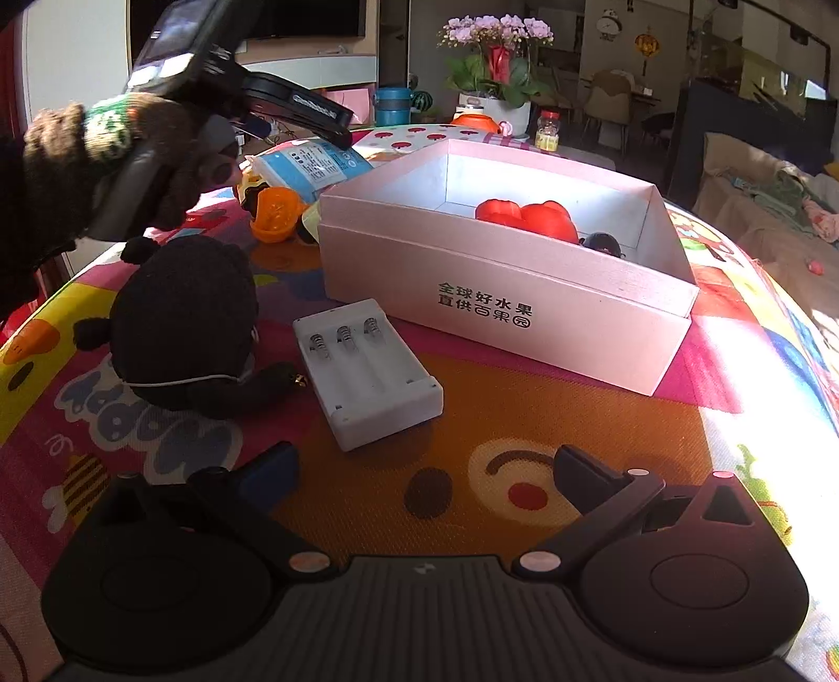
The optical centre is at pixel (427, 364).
Operator: Tell me the coordinates of the packet in the camera's frame of reference, where the axes are x right, y down, z forward, in cm.
Robot: -10.1, -17.4, 31.9
